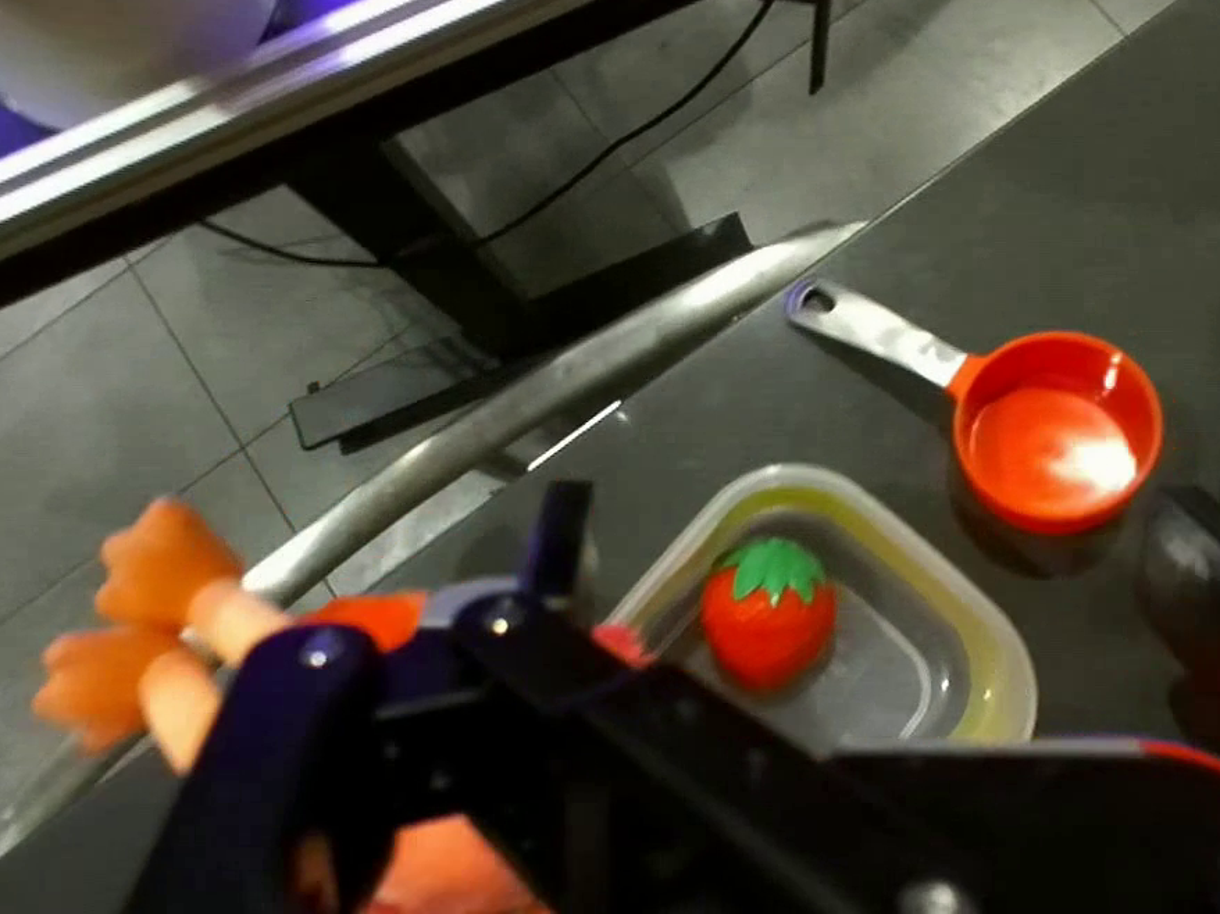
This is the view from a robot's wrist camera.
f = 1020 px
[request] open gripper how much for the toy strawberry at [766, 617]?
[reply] 4.4 cm.
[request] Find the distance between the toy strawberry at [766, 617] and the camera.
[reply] 31.4 cm.
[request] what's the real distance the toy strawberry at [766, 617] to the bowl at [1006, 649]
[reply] 7.1 cm.
